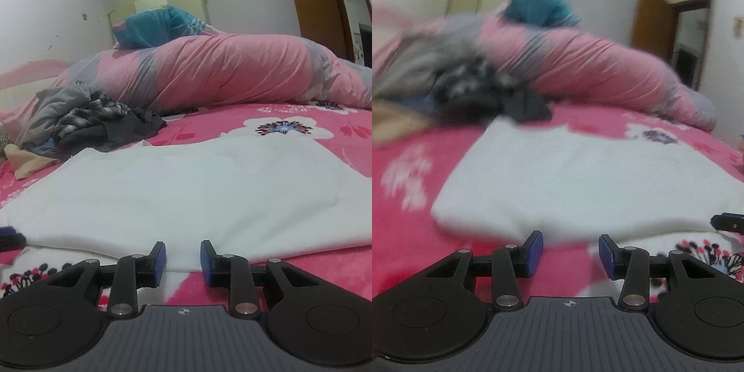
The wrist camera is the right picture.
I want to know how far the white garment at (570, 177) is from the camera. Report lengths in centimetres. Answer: 23.5
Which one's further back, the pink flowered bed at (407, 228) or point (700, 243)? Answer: point (700, 243)
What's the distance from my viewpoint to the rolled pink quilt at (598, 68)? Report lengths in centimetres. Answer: 63.7
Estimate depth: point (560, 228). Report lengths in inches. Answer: 6.3
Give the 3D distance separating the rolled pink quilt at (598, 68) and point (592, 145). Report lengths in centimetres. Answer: 43.6
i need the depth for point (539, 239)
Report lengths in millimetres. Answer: 133
